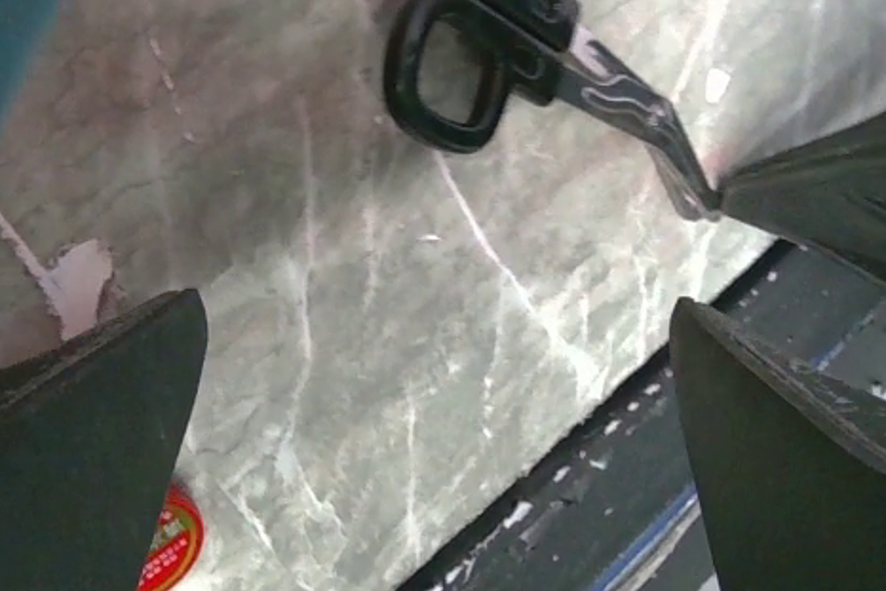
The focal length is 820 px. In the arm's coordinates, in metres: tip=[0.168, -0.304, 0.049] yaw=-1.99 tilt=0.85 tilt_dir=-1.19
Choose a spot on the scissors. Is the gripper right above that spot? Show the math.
Scissors: pixel (512, 12)
Where the gripper would land: (331, 254)
Offset right in the image ≈ 0.040 m
Offset up in the image ≈ 0.050 m
Image right, in the arm's axes = (cos(yaw), sin(yaw)) = (cos(-1.99), sin(-1.99)) = (-0.407, -0.913)
Image up, in the arm's axes = (-sin(yaw), cos(yaw)) = (0.913, -0.407)
Move = offset right * image right + offset up * image up = 0.040 * (-0.407, -0.913) + 0.050 * (0.913, -0.407) = (0.029, -0.057) m
New position = tip + move = (0.168, -0.304) + (0.029, -0.057) = (0.197, -0.361) m
Length of the move = sqrt(0.029^2 + (-0.057)^2) = 0.064 m
Lined up (within 0.02 m)? 0.064 >= 0.02, so no
